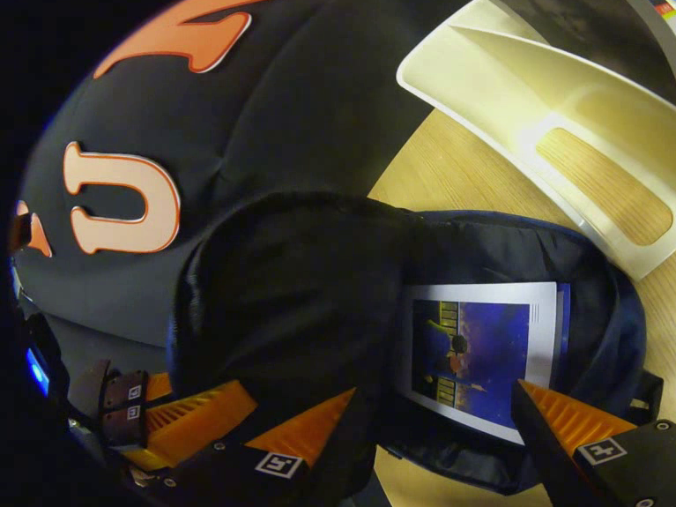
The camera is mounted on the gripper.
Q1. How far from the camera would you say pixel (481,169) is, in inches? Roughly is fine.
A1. 13

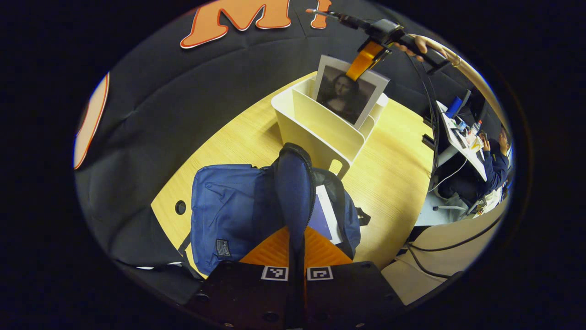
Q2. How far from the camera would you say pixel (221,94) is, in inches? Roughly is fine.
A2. 14

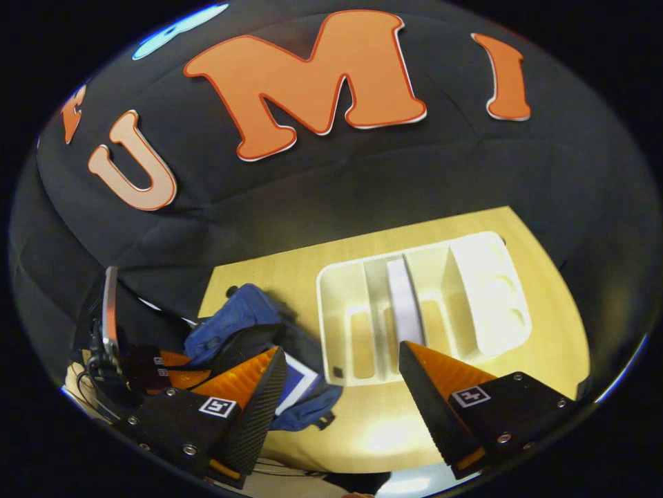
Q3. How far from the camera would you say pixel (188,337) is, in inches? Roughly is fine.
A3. 18

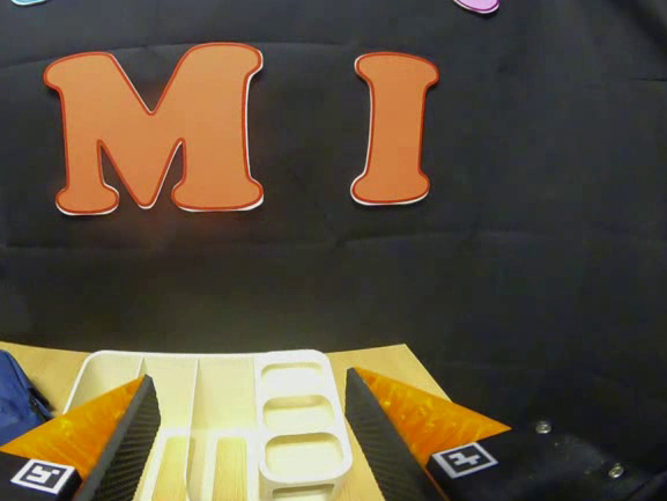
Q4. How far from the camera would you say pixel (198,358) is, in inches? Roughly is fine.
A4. 18

